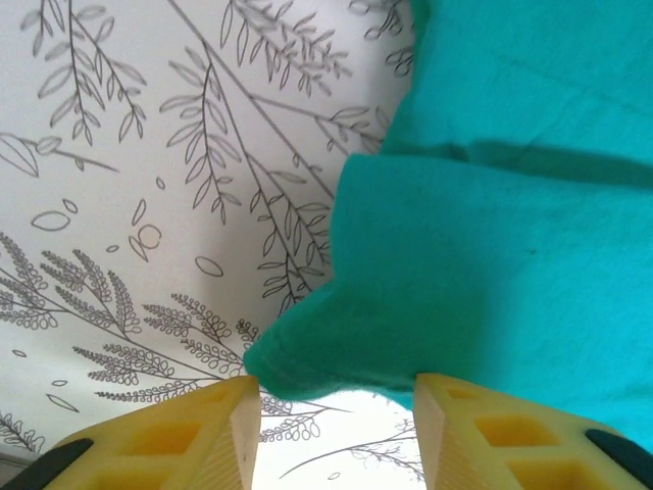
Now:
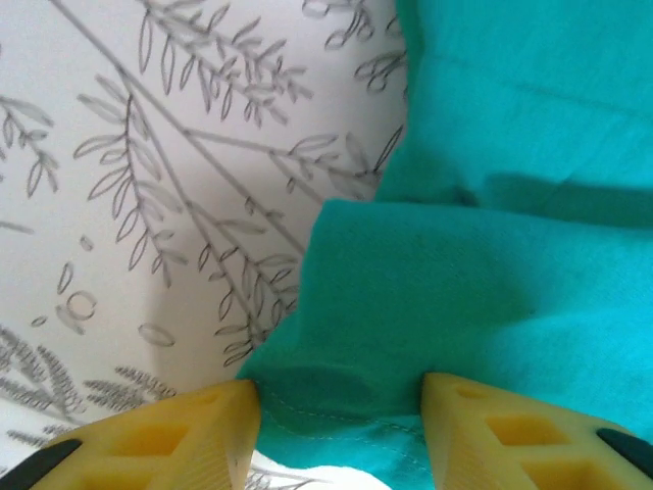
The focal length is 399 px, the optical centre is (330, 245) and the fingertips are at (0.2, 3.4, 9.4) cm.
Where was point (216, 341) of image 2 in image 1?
[259, 274]
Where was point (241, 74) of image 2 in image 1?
[298, 54]
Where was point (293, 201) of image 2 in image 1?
[331, 158]
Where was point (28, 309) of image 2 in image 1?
[105, 237]
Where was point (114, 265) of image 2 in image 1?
[181, 203]
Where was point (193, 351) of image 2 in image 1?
[238, 282]
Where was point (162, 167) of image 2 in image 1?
[229, 124]
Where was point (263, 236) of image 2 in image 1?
[305, 186]
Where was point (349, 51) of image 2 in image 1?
[382, 42]
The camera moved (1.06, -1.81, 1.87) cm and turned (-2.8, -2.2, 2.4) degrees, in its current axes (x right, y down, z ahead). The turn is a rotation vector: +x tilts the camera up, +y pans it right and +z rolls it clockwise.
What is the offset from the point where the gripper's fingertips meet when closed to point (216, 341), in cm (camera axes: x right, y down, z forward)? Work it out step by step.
Match in image 1: (259, 274)
Lens distortion: small
With the camera's turn undone = (259, 274) rotated by (2.8, 2.2, -2.4) degrees = (276, 257)
Shift in y = 257 − 341 = -84 px
Pixels from centre = 257 − 245 = 12 px
Depth = (focal length × move down − pixels from centre × move ahead) / shift = (399 × (-1.81) − 12 × 1.87) / (-84) = (-722.19 − 22.44) / (-84) = -744.63 / (-84) = 8.9 cm
Right of the camera = (x − centre x) × depth / focal length = (216 − 330) × 8.9 / 399 = -2.5 cm
Down from the camera = (y − centre y) × depth / focal length = (341 − 245) × 8.9 / 399 = 2.1 cm
Offset = (right, down, depth) − fingertips = (-2.5, 2.1, 8.9) − (0.2, 3.4, 9.4) = (-2.7, -1.3, -0.5) cm
Between the fingers? maybe
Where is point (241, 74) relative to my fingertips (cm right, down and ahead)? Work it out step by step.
Match in image 1: (298, 54)
Lens distortion: small
With the camera's turn undone = (298, 54) rotated by (2.8, 2.2, -2.4) degrees = (304, 31)
Shift in x = 304 − 241 = 63 px
Pixels from centre = 304 − 330 = -26 px
Depth = (focal length × move right − pixels from centre × move ahead) / shift = (399 × 1.06 − (-26) × 1.87) / 63 = (422.94 − (-48.62)) / 63 = 471.56 / 63 = 7.5 cm
Right of the camera = (x − centre x) × depth / focal length = (241 − 330) × 7.5 / 399 = -1.7 cm
Down from the camera = (y − centre y) × depth / focal length = (74 − 245) × 7.5 / 399 = -3.2 cm
Offset = (right, down, depth) − fingertips = (-1.7, -3.2, 7.5) − (0.2, 3.4, 9.4) = (-1.9, -6.6, -1.9) cm
Between the fingers? no
